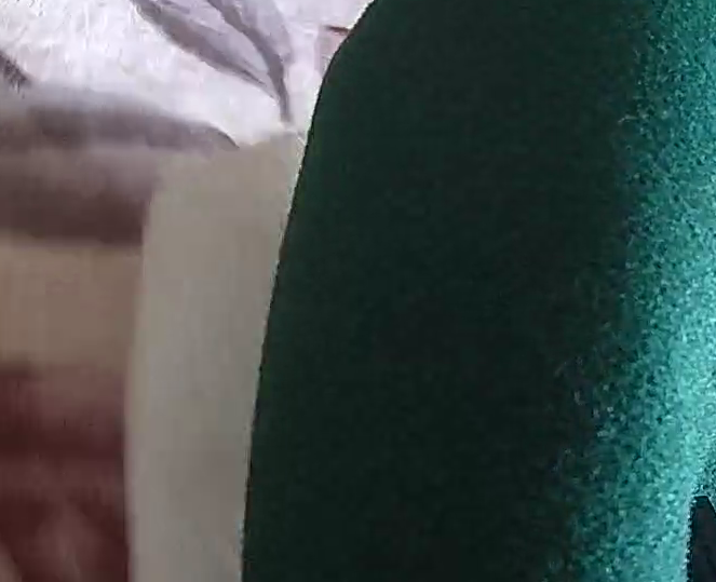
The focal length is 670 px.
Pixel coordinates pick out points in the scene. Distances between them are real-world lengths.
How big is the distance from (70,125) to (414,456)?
290 mm

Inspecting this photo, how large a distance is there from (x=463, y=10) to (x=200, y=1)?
13.96 inches

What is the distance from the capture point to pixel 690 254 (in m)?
0.076

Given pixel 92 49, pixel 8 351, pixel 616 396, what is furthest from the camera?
pixel 92 49

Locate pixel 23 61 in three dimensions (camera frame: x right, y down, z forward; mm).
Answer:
(-173, -113, 291)

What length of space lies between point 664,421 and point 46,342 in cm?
24.3

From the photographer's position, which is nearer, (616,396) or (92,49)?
(616,396)

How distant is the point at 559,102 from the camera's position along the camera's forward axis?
0.236 feet

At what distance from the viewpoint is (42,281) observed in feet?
0.852

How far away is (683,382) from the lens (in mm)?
74

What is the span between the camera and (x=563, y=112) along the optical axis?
72mm

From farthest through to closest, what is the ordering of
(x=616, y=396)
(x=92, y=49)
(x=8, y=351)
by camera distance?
1. (x=92, y=49)
2. (x=8, y=351)
3. (x=616, y=396)

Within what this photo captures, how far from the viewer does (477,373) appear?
0.219 feet

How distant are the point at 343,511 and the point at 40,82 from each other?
304 mm

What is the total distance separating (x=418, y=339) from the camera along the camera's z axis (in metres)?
0.069

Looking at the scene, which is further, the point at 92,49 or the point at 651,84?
the point at 92,49

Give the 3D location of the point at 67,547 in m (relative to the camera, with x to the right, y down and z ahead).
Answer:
(-0.113, 0.090, 0.219)

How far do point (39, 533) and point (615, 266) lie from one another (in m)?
0.227

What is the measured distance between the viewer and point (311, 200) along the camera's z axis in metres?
0.081

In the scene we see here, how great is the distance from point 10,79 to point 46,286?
0.359 feet

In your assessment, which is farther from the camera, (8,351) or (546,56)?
(8,351)

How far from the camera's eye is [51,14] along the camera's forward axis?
0.310m

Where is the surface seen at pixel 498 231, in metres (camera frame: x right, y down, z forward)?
(0.015, -0.006, 0.069)
